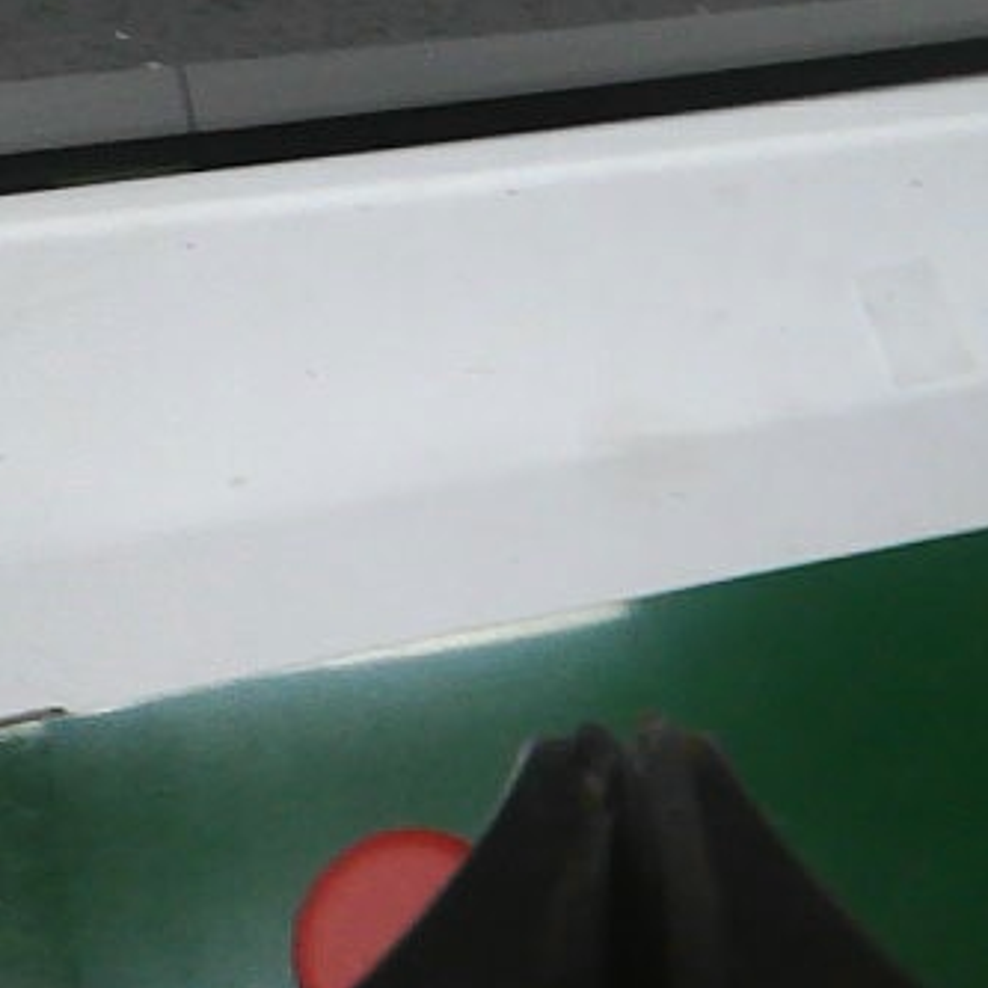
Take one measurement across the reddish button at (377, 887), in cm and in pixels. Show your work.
Real size ≈ 3.5 cm
Edges: (296, 976), (428, 832)
Apparent size = √((428 − 296)² + (976 − 832)²) = 195 px
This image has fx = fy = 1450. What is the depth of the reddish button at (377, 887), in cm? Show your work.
Depth = focal length × real size / apparent size = 1450 × 3.5 / 195 = 26.0 cm
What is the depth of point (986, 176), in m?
0.515
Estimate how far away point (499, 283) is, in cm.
47.6
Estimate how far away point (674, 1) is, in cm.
45.5
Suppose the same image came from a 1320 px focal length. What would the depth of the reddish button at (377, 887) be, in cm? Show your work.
Depth = focal length × real size / apparent size = 1320 × 3.5 / 195 = 23.7 cm
